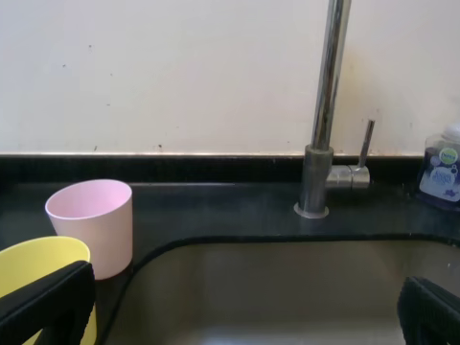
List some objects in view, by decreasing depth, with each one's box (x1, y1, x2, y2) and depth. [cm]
- metal faucet: [294, 0, 375, 218]; 40.4 cm
- pink cup: [45, 179, 132, 280]; 33.5 cm

